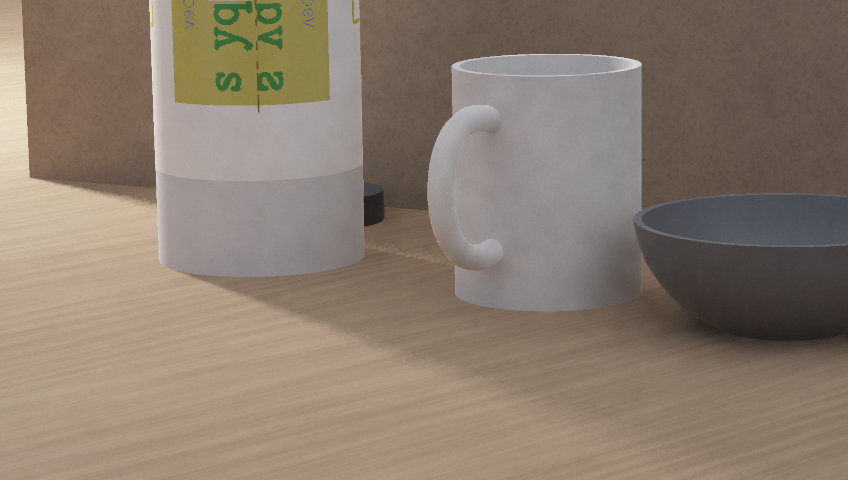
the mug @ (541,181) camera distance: 98 cm
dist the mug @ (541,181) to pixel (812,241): 11 cm
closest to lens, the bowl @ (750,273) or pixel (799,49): the bowl @ (750,273)
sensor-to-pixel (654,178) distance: 115 cm
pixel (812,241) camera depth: 100 cm
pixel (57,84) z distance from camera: 131 cm
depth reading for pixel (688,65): 114 cm
